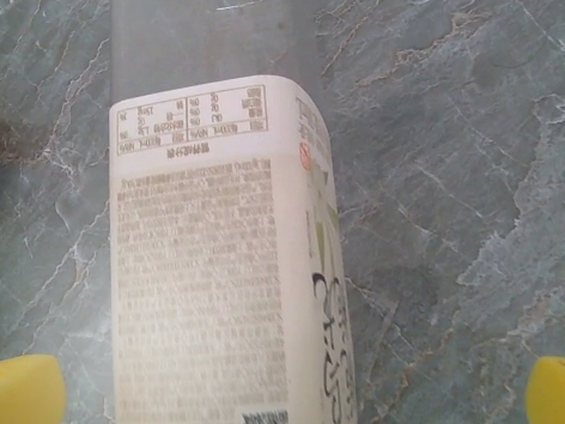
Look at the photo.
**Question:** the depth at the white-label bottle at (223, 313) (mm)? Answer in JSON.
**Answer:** {"estimate_mm": 91}

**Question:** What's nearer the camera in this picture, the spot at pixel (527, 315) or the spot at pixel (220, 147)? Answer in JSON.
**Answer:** {"estimate": "spot at pixel (220, 147)"}

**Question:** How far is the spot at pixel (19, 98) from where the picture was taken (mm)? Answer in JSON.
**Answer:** {"estimate_mm": 201}

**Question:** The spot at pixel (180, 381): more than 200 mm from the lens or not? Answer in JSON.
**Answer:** {"estimate": false}

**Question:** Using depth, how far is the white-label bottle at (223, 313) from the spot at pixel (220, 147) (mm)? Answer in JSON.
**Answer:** {"estimate_mm": 34}

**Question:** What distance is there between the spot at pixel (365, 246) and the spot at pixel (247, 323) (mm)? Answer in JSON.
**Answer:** {"estimate_mm": 76}

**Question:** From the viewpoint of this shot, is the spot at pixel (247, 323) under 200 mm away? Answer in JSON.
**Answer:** {"estimate": true}

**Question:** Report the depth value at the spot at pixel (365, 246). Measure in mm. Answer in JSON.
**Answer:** {"estimate_mm": 156}

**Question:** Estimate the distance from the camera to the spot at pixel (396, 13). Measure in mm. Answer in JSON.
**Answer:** {"estimate_mm": 169}

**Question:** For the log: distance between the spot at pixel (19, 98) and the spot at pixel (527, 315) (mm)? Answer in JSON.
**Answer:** {"estimate_mm": 212}

